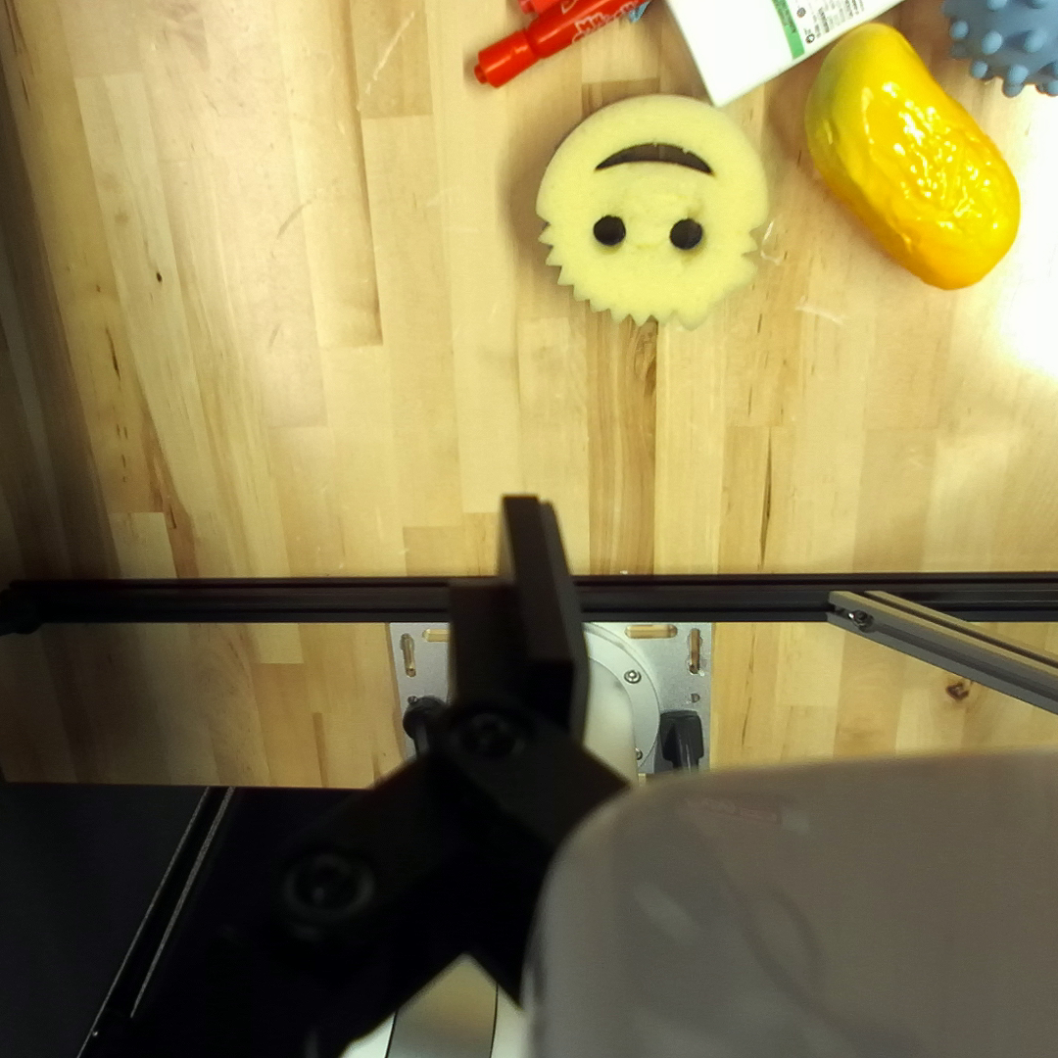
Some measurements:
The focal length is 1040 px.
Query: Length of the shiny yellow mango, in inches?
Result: Best guess, 4.5 in.
